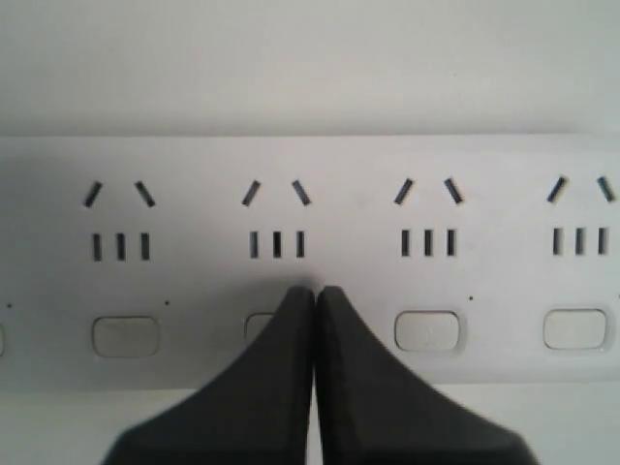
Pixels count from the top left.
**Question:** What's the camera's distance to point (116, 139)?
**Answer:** 13.5 cm

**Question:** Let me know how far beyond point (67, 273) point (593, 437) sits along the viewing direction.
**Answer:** 3.9 cm

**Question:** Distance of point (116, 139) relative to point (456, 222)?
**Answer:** 10.1 cm

